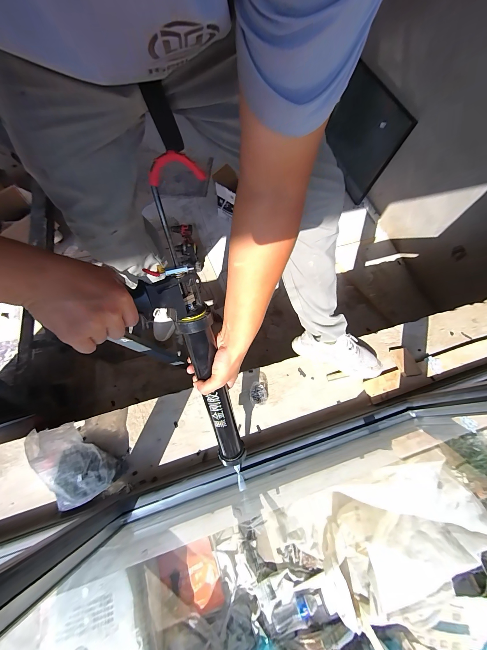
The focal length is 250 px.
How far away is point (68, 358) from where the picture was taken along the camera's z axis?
64.12 inches

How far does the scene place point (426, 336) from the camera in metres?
0.904

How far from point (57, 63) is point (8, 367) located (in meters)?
1.833

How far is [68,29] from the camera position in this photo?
0.182m

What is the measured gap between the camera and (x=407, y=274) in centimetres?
187.9

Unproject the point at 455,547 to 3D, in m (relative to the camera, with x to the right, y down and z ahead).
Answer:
(0.797, 0.837, 0.951)

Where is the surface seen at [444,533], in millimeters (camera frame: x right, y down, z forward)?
(791, 820, 994)

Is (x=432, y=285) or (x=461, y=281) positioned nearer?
(x=461, y=281)

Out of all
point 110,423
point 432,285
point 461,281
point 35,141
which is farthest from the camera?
point 432,285

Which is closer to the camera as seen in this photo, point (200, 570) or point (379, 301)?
point (200, 570)

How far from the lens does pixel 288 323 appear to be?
1.658 meters

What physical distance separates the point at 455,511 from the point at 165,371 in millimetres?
1482

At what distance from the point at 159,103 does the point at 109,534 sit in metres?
0.812

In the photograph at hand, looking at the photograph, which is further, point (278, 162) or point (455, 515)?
point (455, 515)

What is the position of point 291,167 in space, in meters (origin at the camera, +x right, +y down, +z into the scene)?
(0.053, -0.174, 0.281)

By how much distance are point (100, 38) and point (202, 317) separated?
296mm

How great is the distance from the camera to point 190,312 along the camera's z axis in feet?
1.306

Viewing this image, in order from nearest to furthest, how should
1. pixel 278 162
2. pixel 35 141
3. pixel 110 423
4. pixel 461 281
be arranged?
pixel 278 162 → pixel 35 141 → pixel 110 423 → pixel 461 281

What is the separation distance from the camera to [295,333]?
5.366ft

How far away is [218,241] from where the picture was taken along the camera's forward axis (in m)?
2.016

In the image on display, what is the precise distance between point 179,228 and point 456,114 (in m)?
1.755

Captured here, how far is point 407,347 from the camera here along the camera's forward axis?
88.2 cm

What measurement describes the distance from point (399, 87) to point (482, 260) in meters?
1.268
